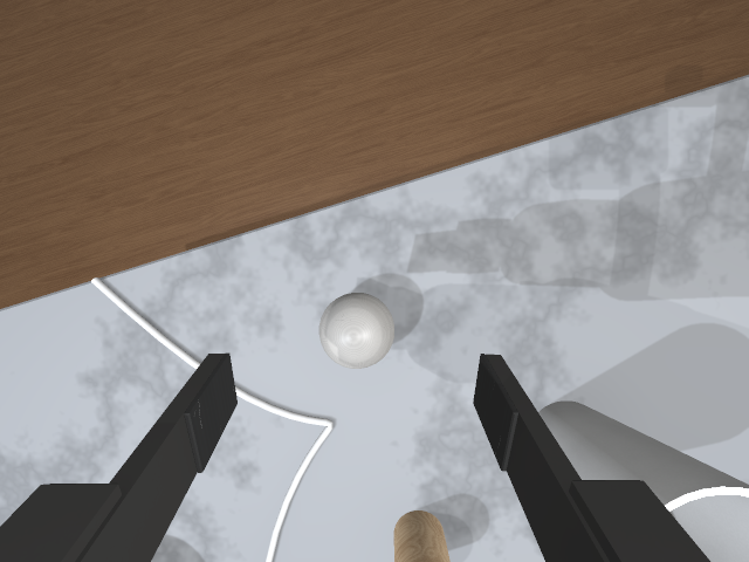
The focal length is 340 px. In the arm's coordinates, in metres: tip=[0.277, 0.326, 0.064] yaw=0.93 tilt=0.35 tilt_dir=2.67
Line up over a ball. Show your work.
Ball: pixel (356, 330)
Spot straight below the gripper: (367, 340)
Offset right in the picture ≈ -0.006 m
Offset up in the picture ≈ 0.005 m
Picture right, in the arm's axes = (cos(yaw), sin(yaw)) = (cos(0.93), sin(0.93)) = (0.598, 0.802)
Picture up, in the arm's axes = (-sin(yaw), cos(yaw)) = (-0.802, 0.598)
Move = offset right · picture right + offset up · picture up = -0.006 · (0.598, 0.802) + 0.005 · (-0.802, 0.598) = (-0.008, -0.002) m
Target = tip + move = (0.277, 0.326) + (-0.008, -0.002) = (0.269, 0.324) m
Length of the move = √((-0.008)² + (-0.002)²) = 0.008 m
Lined up before moving (within 0.02 m)? 0.008 < 0.02, so yes
